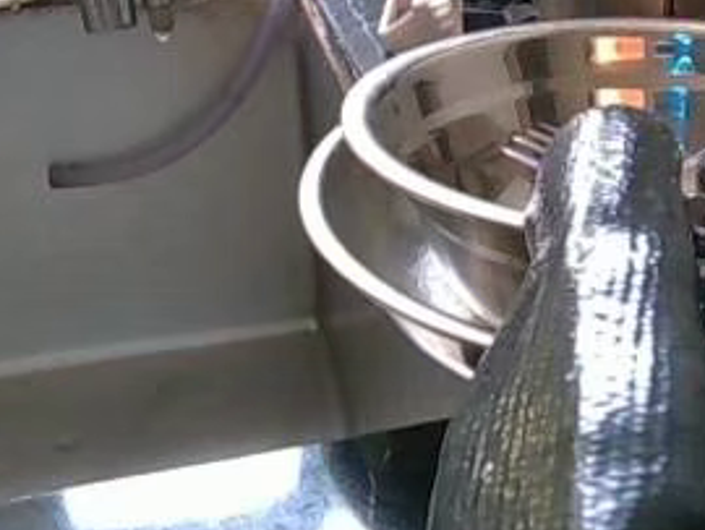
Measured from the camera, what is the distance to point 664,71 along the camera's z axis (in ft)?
0.883

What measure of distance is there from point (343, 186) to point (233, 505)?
67 millimetres

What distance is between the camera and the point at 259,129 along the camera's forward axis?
63.5 centimetres

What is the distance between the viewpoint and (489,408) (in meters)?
0.063

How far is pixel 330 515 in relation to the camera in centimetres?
20.2

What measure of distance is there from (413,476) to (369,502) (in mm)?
10

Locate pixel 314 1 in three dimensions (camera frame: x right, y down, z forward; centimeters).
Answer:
(-1.9, -13.8, 54.9)

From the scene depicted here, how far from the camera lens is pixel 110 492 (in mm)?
214

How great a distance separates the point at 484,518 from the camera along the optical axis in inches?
2.34

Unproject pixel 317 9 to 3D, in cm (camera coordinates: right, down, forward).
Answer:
(-1.8, -13.1, 53.5)

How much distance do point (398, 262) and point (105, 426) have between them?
46.0 cm

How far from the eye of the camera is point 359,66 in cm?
43.6

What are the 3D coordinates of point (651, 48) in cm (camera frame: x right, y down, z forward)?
(8.1, -5.8, 27.1)

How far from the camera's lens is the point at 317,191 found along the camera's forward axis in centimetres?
22.6

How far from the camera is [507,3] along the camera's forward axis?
0.502 meters

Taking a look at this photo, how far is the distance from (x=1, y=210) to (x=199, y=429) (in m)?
0.171

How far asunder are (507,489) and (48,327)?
2.150ft

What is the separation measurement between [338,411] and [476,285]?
401mm
